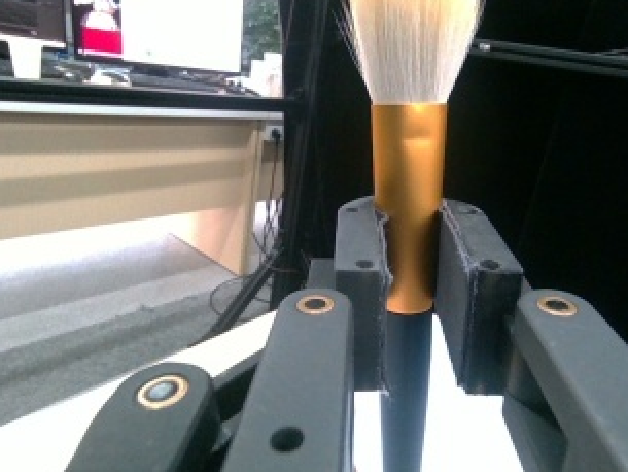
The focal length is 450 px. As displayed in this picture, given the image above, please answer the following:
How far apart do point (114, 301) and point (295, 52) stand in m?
1.097

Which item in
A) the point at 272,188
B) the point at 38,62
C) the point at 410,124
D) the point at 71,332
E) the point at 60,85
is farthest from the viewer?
the point at 272,188

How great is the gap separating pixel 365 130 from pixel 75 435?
3.494 feet

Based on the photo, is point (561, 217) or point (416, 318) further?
point (561, 217)

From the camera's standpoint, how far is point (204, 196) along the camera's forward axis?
1.771m

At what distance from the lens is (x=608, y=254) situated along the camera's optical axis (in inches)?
35.88

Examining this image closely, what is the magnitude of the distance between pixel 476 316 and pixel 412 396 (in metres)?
0.044

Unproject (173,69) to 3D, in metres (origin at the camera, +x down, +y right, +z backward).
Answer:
(-0.695, -0.575, -1.922)

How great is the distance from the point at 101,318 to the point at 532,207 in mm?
1426

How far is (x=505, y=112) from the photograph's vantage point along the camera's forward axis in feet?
3.310

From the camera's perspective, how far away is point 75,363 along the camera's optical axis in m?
1.406

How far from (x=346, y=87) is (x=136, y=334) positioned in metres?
1.054

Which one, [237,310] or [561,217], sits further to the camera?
[237,310]

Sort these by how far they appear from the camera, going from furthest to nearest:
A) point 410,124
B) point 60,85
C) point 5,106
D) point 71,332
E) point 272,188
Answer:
point 272,188 > point 71,332 > point 5,106 > point 60,85 > point 410,124

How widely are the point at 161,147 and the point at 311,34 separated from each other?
636 mm

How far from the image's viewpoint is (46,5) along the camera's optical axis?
1.565 metres

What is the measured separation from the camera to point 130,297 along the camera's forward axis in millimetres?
1755

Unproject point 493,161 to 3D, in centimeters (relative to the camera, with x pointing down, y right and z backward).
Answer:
(-18.1, 43.7, -104.8)

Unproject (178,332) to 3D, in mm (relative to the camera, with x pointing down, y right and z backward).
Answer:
(333, -461, -1598)

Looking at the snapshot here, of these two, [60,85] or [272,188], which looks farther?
[272,188]

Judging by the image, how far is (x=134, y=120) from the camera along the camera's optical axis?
1.464 meters

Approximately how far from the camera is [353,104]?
1.273m

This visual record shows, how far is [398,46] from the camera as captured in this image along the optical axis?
8.0cm
